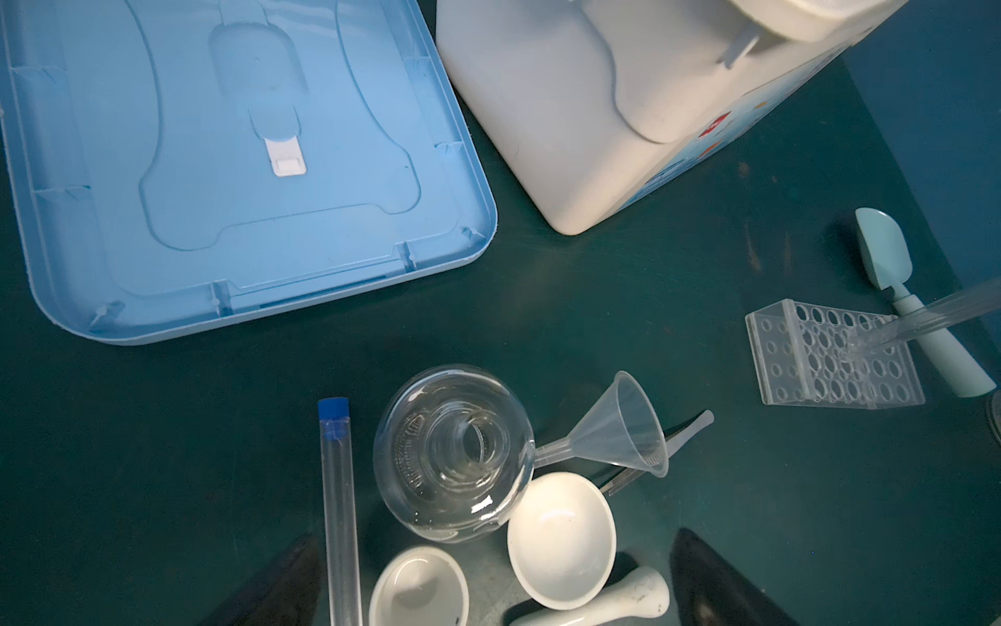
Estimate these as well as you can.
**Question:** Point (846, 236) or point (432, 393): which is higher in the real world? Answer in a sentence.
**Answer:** Point (432, 393) is higher.

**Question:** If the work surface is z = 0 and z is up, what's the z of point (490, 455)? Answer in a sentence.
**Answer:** It's 5 centimeters up.

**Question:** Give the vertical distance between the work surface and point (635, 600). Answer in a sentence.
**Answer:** It's 2 centimeters up.

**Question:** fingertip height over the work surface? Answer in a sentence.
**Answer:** The tips are 12 centimeters up.

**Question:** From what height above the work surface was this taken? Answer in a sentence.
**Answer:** It's 22 centimeters up.

